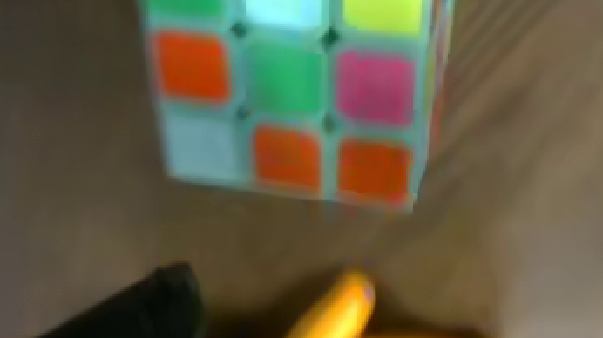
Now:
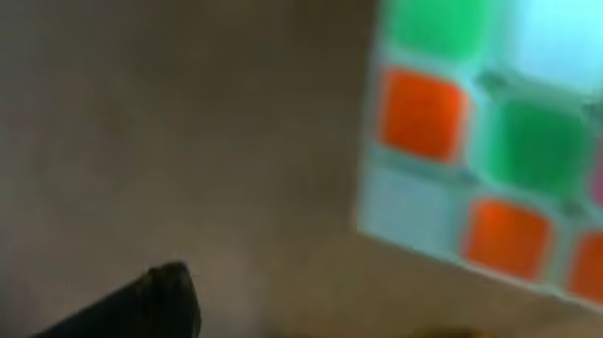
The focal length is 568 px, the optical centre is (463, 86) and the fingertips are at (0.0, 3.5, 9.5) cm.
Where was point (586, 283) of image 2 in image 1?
[353, 183]
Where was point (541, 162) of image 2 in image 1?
[292, 90]
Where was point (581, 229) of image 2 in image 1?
[338, 139]
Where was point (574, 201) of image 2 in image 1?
[328, 117]
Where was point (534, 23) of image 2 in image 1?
out of view
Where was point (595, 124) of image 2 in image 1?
[323, 52]
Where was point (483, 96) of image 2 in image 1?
[236, 43]
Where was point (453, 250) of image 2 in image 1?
[246, 177]
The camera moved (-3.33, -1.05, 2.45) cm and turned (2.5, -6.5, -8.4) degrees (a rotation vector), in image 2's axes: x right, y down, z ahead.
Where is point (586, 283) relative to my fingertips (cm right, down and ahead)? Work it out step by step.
Same point in image 1: (353, 183)
Lens distortion: small
Corrected for the turn = (353, 183) rotated by (-2.5, 6.5, 8.4) degrees = (403, 194)
Shift in x = 403 - 586 = -183 px
Pixels from centre = 403 - 463 = -60 px
Depth = (focal length * move right - pixels from centre * move ahead) / shift = (568 * (-3.33) - (-60) * 2.45) / (-183) = (-1891.44 - (-147)) / (-183) = -1744.44 / (-183) = 9.5 cm
Right of the camera = (x - centre x) * depth / focal length = (586 - 463) * 9.5 / 568 = 2.1 cm
Down from the camera = (y - centre y) * depth / focal length = (283 - 86) * 9.5 / 568 = 3.3 cm
From the fingertips = (right, down, depth) - fingertips = (2.1, 3.3, 9.5) - (0.0, 3.5, 9.5) = (2.1, -0.2, 0.0) cm
Would closing now pinch that exact spot? maybe
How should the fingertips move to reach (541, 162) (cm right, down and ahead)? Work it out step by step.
Same point in image 1: (292, 90)
Lens distortion: small
Corrected for the turn = (292, 90) rotated by (-2.5, 6.5, 8.4) degrees = (359, 95)
Shift in x = 359 - 541 = -182 px
Pixels from centre = 359 - 463 = -104 px
Depth = (focal length * move right - pixels from centre * move ahead) / shift = (568 * (-3.33) - (-104) * 2.45) / (-182) = (-1891.44 - (-254.8)) / (-182) = -1636.64 / (-182) = 9.0 cm
Right of the camera = (x - centre x) * depth / focal length = (541 - 463) * 9.0 / 568 = 1.2 cm
Down from the camera = (y - centre y) * depth / focal length = (162 - 86) * 9.0 / 568 = 1.2 cm
From the fingertips = (right, down, depth) - fingertips = (1.2, 1.2, 9.0) - (0.0, 3.5, 9.5) = (1.2, -2.3, -0.5) cm
Would closing now pinch that exact spot? no
